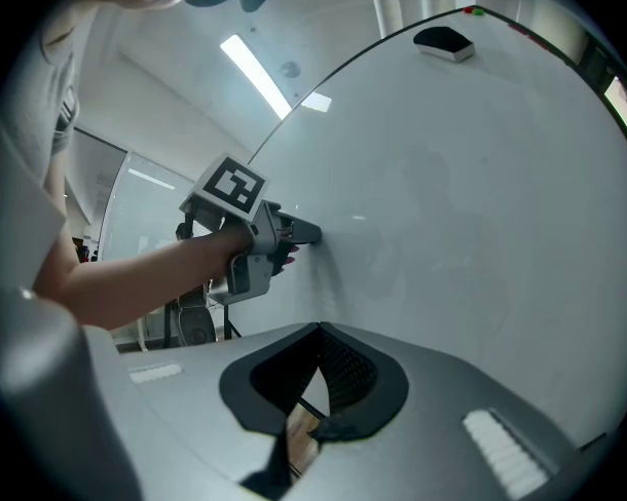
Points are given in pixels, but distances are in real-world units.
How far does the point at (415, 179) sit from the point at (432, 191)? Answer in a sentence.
That's roughly 2.7 centimeters.
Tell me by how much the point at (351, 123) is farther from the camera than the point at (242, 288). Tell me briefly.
Roughly 8.7 centimeters farther from the camera.
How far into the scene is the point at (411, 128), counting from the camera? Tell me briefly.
Depth: 16.0 centimeters.
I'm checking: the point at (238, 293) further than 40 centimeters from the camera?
no
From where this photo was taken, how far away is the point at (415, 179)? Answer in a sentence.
It's 15.8 centimeters away.
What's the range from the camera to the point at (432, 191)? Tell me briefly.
Roughly 14.3 centimeters from the viewpoint.
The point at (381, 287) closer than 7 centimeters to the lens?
no
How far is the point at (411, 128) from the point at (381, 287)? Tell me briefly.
22.5 centimeters or so.
